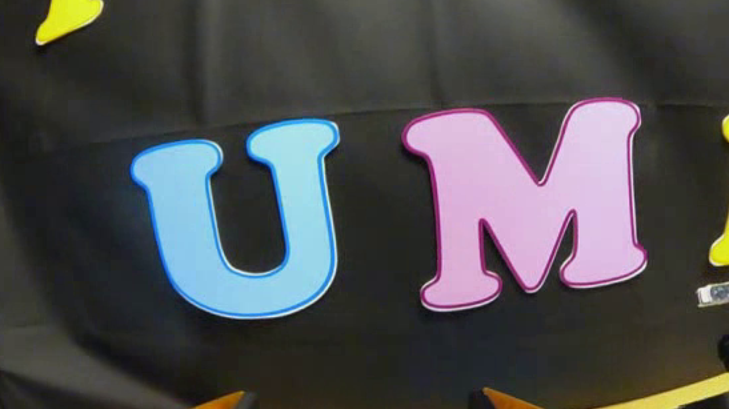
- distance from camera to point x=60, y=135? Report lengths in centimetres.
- approximately 64.5 centimetres
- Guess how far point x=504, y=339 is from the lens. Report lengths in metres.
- approximately 0.631 metres
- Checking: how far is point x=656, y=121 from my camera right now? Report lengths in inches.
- approximately 21.7 inches
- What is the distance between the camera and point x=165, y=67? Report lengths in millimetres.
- approximately 624 millimetres
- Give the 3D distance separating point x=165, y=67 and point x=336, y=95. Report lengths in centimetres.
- approximately 30.0 centimetres
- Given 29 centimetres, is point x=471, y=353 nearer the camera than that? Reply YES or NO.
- NO
